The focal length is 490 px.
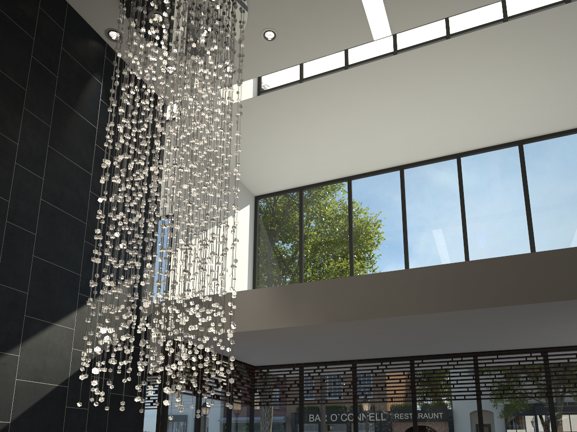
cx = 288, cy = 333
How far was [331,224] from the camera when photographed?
26.6 feet

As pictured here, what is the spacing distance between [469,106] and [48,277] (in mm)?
5614

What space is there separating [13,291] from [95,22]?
126 inches

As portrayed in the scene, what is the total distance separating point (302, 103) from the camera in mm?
6442

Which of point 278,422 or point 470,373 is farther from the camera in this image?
point 278,422

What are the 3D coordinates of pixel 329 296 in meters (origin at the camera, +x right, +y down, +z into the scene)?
(0.45, -0.39, 5.29)

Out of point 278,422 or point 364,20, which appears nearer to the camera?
point 364,20

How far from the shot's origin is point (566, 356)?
6340mm

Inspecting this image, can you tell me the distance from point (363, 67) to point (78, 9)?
3181 millimetres

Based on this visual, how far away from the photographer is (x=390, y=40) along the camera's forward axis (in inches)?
214

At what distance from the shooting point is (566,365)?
20.7ft

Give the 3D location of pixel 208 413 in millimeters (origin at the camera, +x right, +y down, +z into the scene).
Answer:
(-1114, 1128, 6786)

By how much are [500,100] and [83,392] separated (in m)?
6.21

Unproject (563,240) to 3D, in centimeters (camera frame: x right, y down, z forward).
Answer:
(377, -126, 666)

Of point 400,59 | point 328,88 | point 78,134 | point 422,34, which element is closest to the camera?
point 78,134

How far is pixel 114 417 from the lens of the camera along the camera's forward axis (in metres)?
5.10

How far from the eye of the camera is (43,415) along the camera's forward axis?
4.31 m

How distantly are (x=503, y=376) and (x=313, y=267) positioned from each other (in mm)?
3361

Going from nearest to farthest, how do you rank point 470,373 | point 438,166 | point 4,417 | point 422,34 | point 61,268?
point 4,417, point 61,268, point 422,34, point 470,373, point 438,166

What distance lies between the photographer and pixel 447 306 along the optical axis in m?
4.78

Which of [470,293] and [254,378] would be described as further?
[254,378]

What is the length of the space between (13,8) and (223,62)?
2.00 m

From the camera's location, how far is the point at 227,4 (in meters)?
4.59
